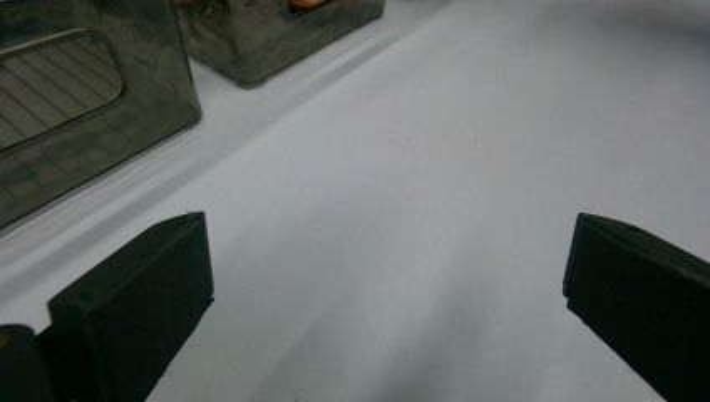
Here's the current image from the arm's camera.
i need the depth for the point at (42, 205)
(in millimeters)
154 millimeters or so.
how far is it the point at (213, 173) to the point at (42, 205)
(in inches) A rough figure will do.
Approximately 3 inches.
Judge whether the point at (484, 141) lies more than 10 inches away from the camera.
Nope.
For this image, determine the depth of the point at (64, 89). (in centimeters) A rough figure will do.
It's about 20 centimeters away.
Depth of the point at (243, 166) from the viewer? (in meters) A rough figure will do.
0.18 meters from the camera.
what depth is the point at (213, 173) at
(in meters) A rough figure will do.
Somewhere near 0.18 meters.
